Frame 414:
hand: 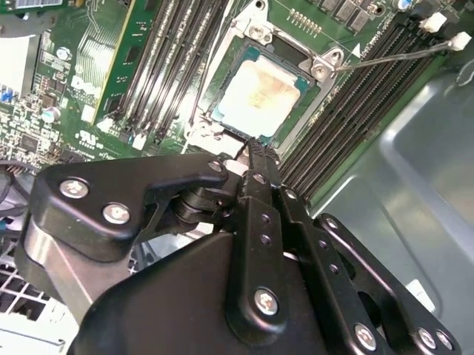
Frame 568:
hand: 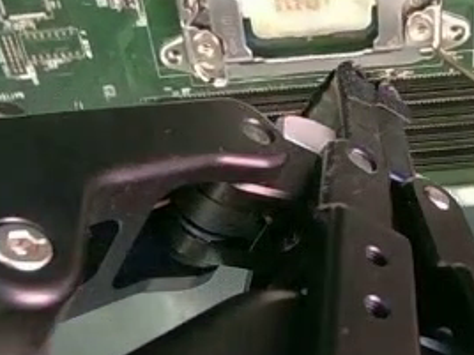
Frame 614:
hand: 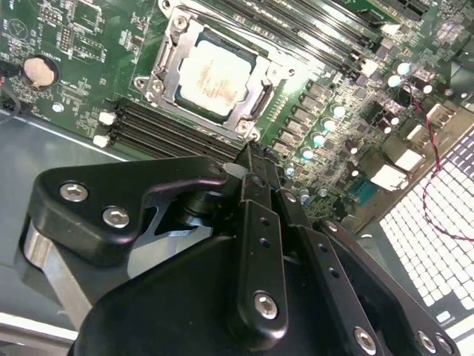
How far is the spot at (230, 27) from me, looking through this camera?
19.0 centimeters
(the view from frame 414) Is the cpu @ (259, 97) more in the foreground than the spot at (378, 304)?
No
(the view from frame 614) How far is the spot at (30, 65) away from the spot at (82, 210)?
19.2 centimeters
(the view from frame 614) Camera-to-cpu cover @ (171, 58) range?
19.8 centimeters
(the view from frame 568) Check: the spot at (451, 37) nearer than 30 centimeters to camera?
Yes
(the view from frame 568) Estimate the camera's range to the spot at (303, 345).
7.8 centimeters
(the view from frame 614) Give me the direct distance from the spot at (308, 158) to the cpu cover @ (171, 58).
12.6 centimeters
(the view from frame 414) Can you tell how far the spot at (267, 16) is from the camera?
16.9 centimeters
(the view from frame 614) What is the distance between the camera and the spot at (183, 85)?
20.7 centimeters
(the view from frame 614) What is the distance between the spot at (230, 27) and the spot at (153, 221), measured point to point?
15.0 centimeters
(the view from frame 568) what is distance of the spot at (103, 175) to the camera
8.7 centimeters
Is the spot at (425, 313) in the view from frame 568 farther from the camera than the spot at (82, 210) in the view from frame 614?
Yes
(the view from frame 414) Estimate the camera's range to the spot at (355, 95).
19.4 centimeters
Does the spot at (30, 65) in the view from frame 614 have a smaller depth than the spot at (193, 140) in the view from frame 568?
No
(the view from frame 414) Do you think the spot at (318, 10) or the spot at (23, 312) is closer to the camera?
The spot at (318, 10)
